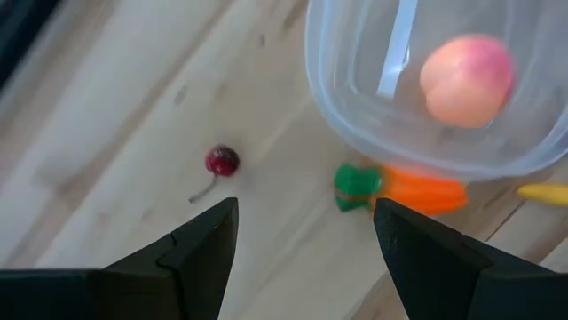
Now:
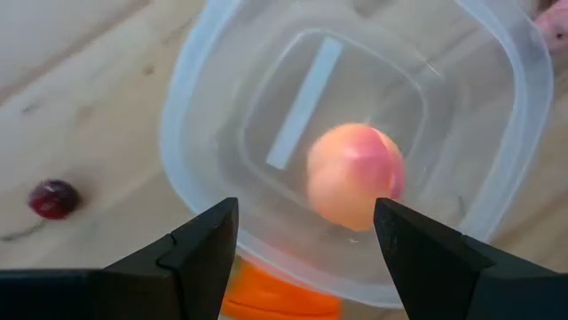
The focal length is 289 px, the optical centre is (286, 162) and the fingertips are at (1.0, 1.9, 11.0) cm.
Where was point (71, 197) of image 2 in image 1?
[233, 158]
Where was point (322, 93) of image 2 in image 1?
[414, 20]
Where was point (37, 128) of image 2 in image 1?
[188, 111]
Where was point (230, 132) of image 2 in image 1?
[342, 74]
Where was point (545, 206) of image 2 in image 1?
out of view
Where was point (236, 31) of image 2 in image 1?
out of view
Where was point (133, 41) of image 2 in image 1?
[243, 18]
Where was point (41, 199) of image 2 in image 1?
[214, 162]
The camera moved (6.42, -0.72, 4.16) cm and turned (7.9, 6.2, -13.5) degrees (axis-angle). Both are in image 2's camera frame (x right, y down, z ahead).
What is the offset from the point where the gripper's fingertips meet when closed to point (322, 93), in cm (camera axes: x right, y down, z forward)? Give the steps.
In image 1: (414, 20)
Lens distortion: small
Without the rotation = (414, 20) rotated by (-7.9, -6.2, 13.5) degrees = (395, 98)
Disparity in x = 395 − 322 = 73 px
Pixels from centre = 395 − 286 = 109 px
Depth = (focal length × move right − pixels from centre × move ahead) ÷ disparity = (289 × 6.42 − 109 × 4.16) ÷ 73 = (1855.38 − 453.44) ÷ 73 = 1401.94 ÷ 73 = 19.2 cm
Right of the camera = (x − centre x) × depth ÷ focal length = (322 − 286) × 19.2 ÷ 289 = 2.4 cm
Down from the camera = (y − centre y) × depth ÷ focal length = (93 − 162) × 19.2 ÷ 289 = -4.6 cm
From the fingertips = (right, down, depth) − fingertips = (2.4, -4.6, 19.2) − (1.0, 1.9, 11.0) = (1.4, -6.5, 8.2) cm
Would closing now pinch that exact spot? no
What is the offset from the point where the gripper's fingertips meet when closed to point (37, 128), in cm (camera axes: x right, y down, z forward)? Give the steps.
In image 1: (188, 111)
Lens distortion: small
Without the rotation = (188, 111) rotated by (-7.9, -6.2, 13.5) degrees = (165, 124)
Disparity in x = 165 − 37 = 128 px
Pixels from centre = 165 − 286 = -121 px
Depth = (focal length × move right − pixels from centre × move ahead) ÷ disparity = (289 × 6.42 − (-121) × 4.16) ÷ 128 = (1855.38 − (-503.36)) ÷ 128 = 2358.74 ÷ 128 = 18.4 cm
Right of the camera ≈ -16.1 cm
Down from the camera ≈ -2.2 cm
From the fingertips = (right, down, depth) − fingertips = (-16.1, -2.2, 18.4) − (1.0, 1.9, 11.0) = (-17.1, -4.1, 7.4) cm
Would closing now pinch that exact spot? no
